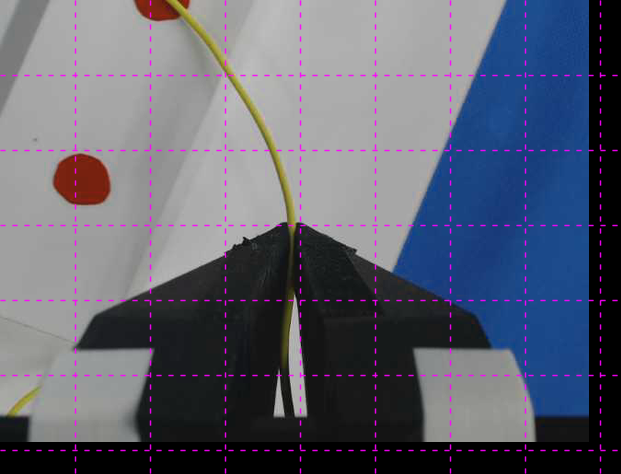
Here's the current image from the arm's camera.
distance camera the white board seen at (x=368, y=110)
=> Somewhere near 20.9 cm.
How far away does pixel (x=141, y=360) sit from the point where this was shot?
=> It's roughly 7.0 cm from the lens.
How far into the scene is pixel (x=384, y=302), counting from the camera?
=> It's about 8.9 cm away.
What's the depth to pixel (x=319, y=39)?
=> Approximately 20.0 cm.
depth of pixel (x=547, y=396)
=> I'd estimate 24.7 cm.
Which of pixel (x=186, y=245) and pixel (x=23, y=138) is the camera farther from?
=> That would be pixel (x=186, y=245).
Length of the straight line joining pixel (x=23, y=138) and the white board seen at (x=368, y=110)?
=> It's about 11.4 cm.
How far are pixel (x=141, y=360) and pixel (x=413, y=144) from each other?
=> roughly 16.5 cm
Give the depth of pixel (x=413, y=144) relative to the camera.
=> That's 21.5 cm.
